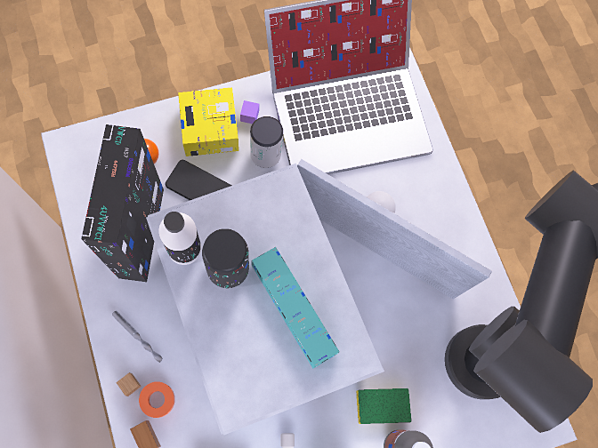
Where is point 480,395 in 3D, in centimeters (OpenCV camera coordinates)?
(34.2, 32.4, 126.6)

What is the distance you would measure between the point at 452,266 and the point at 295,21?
58.6 cm

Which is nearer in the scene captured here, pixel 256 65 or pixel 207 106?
pixel 207 106

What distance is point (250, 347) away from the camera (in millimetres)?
1085

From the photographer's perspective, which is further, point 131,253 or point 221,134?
point 221,134

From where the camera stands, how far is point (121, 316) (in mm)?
1285

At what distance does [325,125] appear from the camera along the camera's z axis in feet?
4.69

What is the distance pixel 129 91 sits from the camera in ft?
6.98

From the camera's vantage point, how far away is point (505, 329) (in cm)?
108.9

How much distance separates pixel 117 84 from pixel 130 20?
244mm

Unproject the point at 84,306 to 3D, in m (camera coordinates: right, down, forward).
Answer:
(-0.428, 0.165, 1.296)

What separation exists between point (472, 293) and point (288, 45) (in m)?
0.64

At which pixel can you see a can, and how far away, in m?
[266, 141], 1.291 m

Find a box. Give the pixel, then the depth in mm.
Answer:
(123, 204), 1045 mm

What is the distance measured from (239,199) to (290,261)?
143mm

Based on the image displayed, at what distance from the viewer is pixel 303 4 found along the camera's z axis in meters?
1.33

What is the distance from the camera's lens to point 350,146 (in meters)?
1.42

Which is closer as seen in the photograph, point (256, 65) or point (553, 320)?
point (553, 320)

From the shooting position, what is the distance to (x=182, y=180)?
4.517 ft
